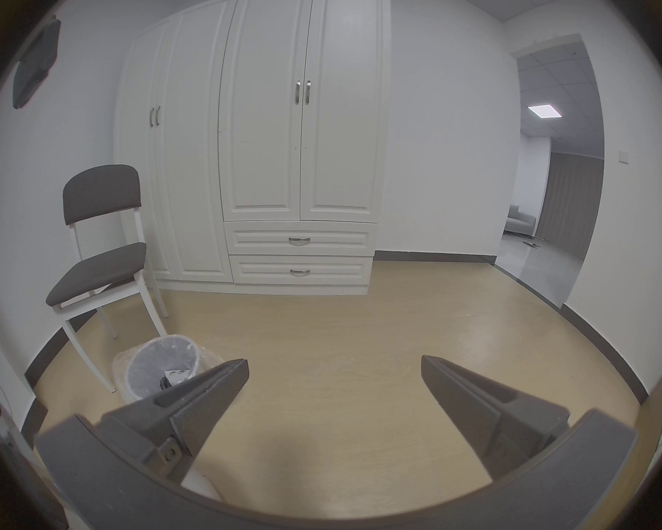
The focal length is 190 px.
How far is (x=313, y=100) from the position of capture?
2.222 feet

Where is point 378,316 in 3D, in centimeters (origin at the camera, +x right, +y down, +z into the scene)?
(25.3, 27.3, 96.3)

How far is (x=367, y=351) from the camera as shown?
748 millimetres

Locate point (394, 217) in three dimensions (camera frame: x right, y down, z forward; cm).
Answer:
(52.6, -39.3, 149.3)

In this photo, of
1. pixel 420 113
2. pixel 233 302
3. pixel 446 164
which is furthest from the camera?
pixel 446 164

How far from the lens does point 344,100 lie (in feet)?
2.243

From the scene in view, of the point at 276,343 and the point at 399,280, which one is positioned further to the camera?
the point at 399,280

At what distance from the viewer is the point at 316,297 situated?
1.100 m

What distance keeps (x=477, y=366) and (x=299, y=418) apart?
75.8 cm

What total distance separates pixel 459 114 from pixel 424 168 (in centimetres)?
62.2

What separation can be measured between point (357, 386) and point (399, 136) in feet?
5.231

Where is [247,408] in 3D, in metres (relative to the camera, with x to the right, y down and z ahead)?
(-0.273, 0.464, 0.486)

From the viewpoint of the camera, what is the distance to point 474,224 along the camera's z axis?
1552 millimetres

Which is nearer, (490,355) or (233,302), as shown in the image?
(490,355)

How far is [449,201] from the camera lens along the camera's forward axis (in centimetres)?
144.9

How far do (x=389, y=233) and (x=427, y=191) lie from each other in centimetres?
48.4

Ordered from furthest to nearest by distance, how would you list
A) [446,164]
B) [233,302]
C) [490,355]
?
[446,164] → [233,302] → [490,355]

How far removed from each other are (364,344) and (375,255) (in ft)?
3.196

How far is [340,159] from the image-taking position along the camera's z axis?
2.636ft

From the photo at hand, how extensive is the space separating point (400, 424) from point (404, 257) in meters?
1.402

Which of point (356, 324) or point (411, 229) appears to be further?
point (411, 229)

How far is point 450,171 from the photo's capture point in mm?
1336

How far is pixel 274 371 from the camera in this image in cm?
63.5
